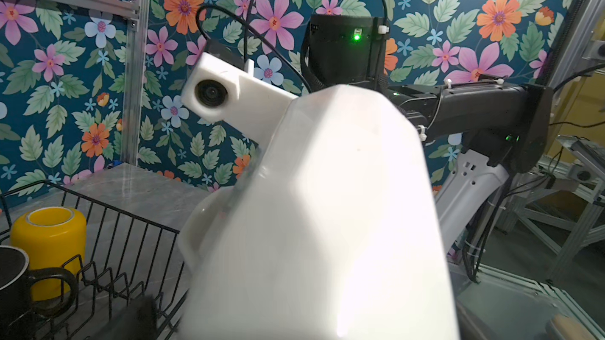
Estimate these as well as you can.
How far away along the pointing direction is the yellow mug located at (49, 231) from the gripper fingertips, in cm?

22.9

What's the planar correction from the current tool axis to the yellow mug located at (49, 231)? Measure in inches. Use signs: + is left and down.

12.5, 6.5

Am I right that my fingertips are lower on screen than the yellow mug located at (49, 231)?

yes

